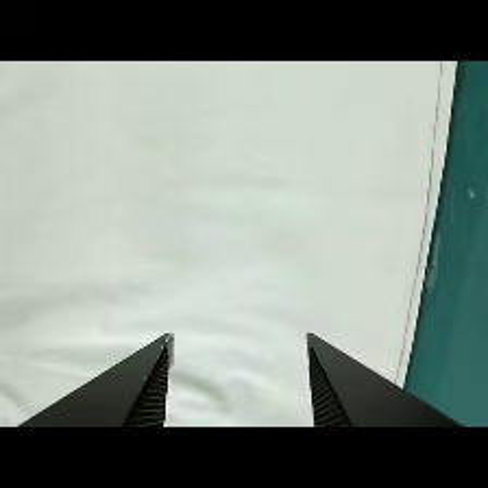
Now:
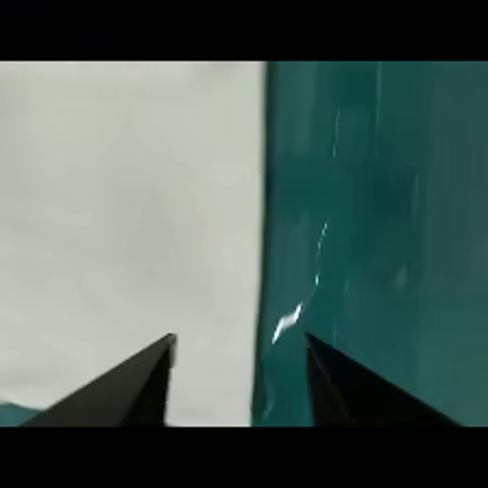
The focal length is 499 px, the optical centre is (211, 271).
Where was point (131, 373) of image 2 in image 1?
on the gripper
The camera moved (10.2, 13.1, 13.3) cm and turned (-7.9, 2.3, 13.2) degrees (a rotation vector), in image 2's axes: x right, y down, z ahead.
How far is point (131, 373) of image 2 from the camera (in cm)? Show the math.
In image 1: it moves with the camera, so can't triangulate
Depth ≈ 13.4 cm
